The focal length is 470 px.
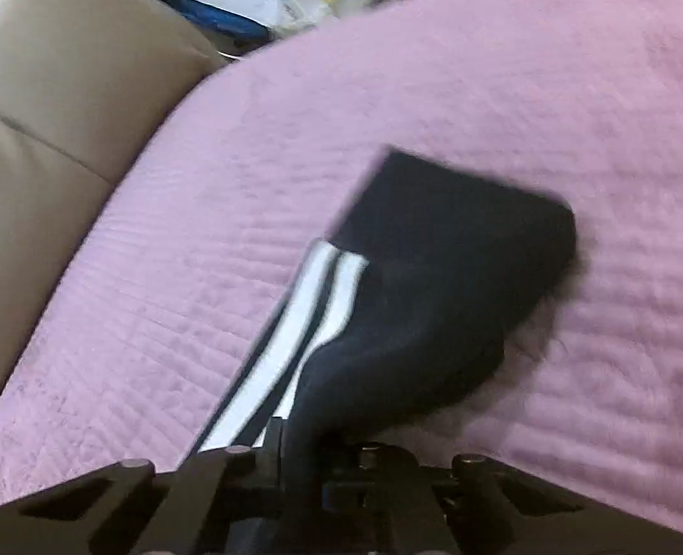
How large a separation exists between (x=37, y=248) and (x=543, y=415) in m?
0.55

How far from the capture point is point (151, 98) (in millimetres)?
550

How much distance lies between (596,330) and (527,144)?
0.10m

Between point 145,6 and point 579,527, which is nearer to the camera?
point 579,527

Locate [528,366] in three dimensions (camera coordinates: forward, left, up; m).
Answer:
(0.145, -0.062, -0.029)

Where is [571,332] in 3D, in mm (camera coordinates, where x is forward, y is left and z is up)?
(145, -78, -17)

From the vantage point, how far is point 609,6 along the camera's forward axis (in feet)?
0.73

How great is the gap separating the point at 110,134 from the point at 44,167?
9.4 cm

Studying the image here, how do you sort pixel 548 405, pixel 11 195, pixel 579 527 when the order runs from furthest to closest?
pixel 11 195, pixel 548 405, pixel 579 527

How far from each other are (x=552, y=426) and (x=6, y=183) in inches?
22.56

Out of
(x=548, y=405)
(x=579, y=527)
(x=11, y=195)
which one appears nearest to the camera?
(x=579, y=527)

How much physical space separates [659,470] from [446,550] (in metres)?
0.09

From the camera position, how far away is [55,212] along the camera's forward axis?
1.585ft

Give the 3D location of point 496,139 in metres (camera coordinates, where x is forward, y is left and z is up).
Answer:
(0.219, -0.078, 0.069)

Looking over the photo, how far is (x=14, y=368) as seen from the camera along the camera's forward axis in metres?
0.47

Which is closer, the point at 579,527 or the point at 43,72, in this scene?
the point at 579,527

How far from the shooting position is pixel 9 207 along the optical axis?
1.457 feet

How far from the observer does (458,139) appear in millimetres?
235

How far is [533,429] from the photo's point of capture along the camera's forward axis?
0.438 feet

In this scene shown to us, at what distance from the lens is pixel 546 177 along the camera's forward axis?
187 mm

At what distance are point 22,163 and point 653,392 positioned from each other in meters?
0.60

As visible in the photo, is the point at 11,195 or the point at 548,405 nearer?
the point at 548,405

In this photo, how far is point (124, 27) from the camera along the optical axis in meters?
0.51
